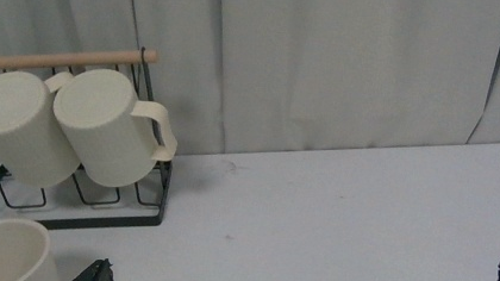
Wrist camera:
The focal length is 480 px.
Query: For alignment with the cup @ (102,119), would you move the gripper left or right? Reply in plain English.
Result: Compared with the jaws, the cup @ (102,119) is off to the left.
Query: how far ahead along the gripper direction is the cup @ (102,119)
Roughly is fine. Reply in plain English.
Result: Measured along the approach axis, the fingertips are short of the cup @ (102,119) by 12 in.
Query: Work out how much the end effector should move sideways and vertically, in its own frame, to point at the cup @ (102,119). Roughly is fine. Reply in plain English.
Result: The sideways and vertical offset from the gripper's axis to the cup @ (102,119) is 5 in left and 5 in down.
